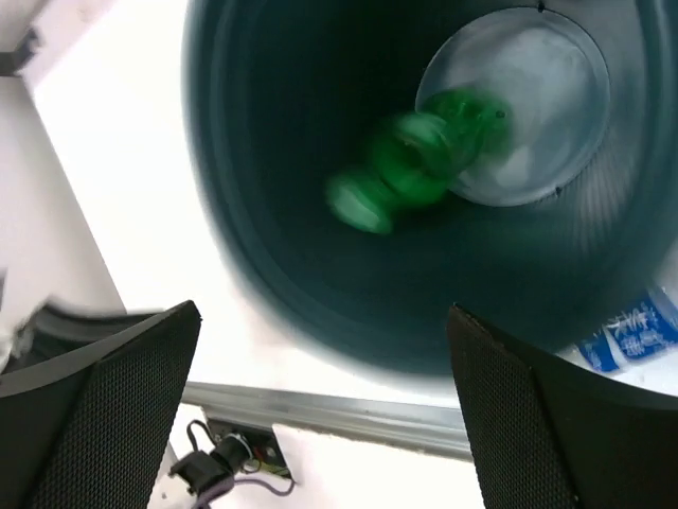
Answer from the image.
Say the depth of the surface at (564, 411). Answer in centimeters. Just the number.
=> 7.1
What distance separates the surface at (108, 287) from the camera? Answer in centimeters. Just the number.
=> 92.2
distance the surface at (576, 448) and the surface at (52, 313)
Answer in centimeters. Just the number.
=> 38.6
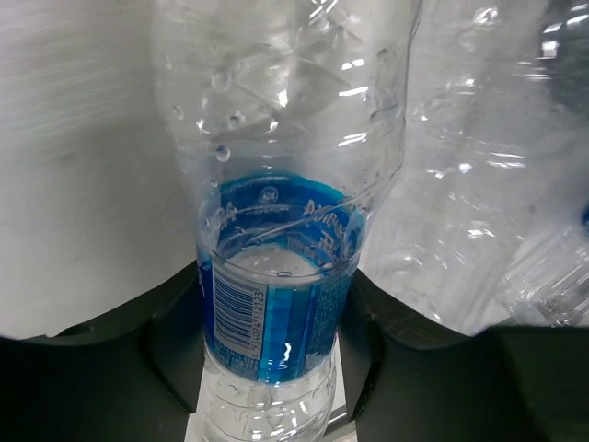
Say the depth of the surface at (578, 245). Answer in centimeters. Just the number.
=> 33.2
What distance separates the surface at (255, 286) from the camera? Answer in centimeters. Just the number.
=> 9.6
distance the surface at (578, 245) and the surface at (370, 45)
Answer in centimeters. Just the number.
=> 32.2
